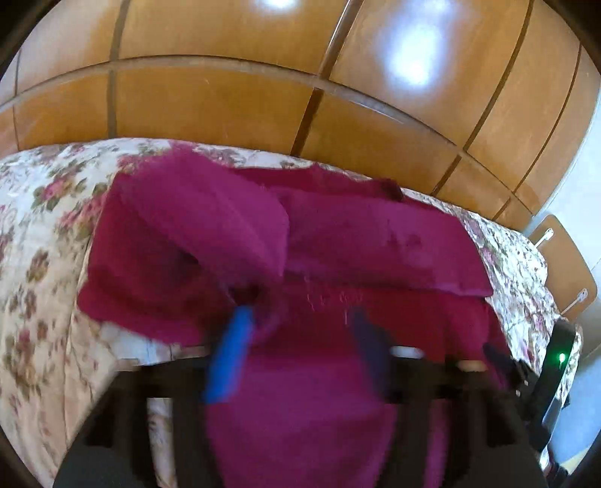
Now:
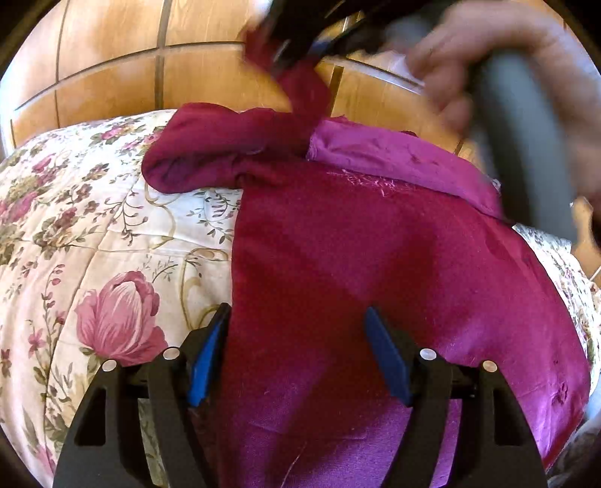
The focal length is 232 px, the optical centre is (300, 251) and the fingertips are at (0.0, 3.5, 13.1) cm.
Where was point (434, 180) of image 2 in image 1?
[409, 277]
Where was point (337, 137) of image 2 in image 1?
[305, 224]
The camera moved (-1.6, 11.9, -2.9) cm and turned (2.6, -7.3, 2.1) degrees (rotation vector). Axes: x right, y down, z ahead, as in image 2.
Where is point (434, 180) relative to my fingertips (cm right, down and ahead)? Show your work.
Match in image 1: (409, 277)
Lens distortion: too large to triangulate
Estimated depth: about 23.5 cm
Right of the camera: about 16.0 cm
Down from the camera: about -8.5 cm
Offset = (right, down, depth) - fingertips = (16.0, -8.5, 23.5) - (0.0, 3.5, 13.1) = (16.0, -12.0, 10.4) cm
Between the fingers? no
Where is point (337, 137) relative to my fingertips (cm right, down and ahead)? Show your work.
Match in image 1: (305, 224)
Lens distortion: too large to triangulate
Estimated depth: about 24.6 cm
Right of the camera: about 4.3 cm
Down from the camera: about -13.4 cm
Offset = (right, down, depth) - fingertips = (4.3, -13.4, 24.6) - (0.0, 3.5, 13.1) = (4.3, -16.9, 11.5) cm
Between the fingers? no
